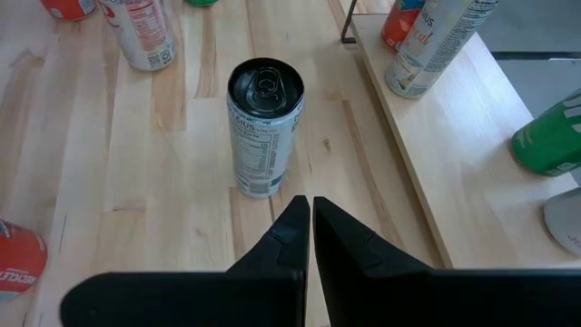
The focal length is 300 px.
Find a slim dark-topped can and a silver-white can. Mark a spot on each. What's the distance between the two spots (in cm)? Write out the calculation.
Slim dark-topped can: pixel (265, 101), depth ≈ 20.5 cm
Silver-white can: pixel (136, 17), depth ≈ 32.4 cm
Gap across the image ≈ 19.3 cm
Depth gap = 32.4 - 20.5 = 11.9 cm
Total distance = sqrt(gap across the image^2 + depth gap^2) = sqrt(19.3^2 + 11.9^2) = 22.7 cm
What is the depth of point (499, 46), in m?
1.846
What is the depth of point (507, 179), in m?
0.330
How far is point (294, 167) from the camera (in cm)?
35.8
